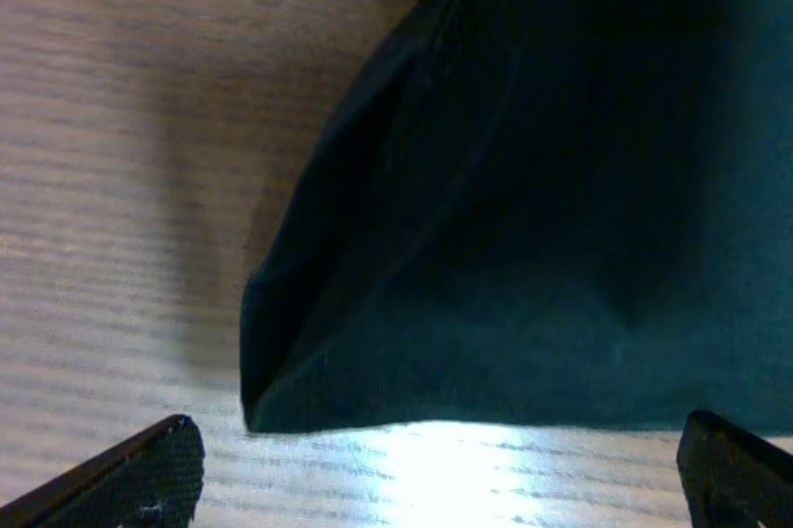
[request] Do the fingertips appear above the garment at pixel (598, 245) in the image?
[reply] No.
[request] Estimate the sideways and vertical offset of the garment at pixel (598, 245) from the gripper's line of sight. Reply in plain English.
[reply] Needs 4.1 cm right and 2.2 cm up to point at the garment at pixel (598, 245).
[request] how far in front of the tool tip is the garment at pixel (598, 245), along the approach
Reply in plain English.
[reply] The garment at pixel (598, 245): 4.0 cm.
